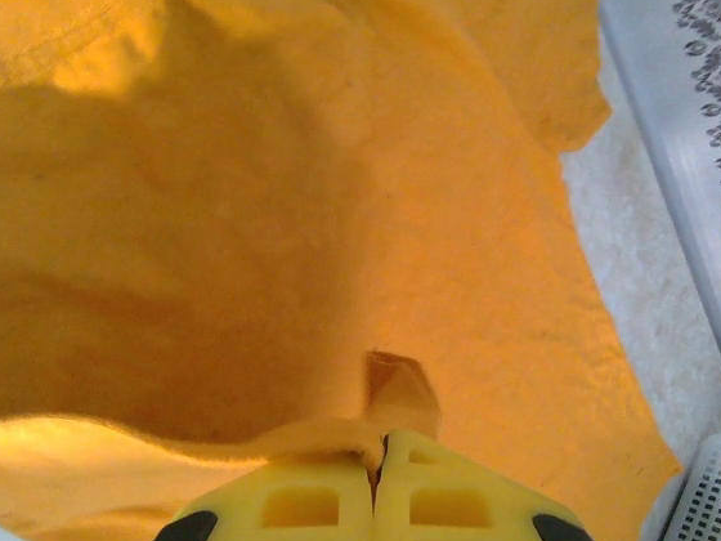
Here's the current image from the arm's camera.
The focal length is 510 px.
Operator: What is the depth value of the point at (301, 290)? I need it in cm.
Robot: 24.7
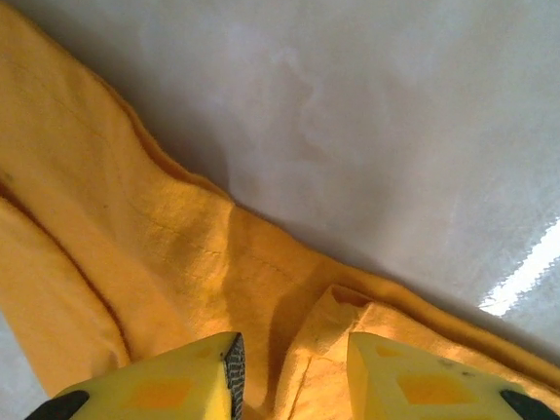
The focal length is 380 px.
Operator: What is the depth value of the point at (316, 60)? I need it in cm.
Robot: 8.2
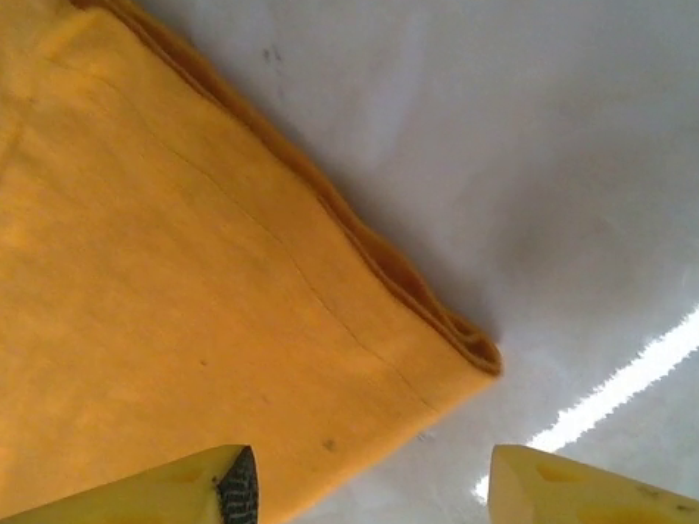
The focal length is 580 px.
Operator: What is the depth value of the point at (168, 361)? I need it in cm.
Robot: 15.1
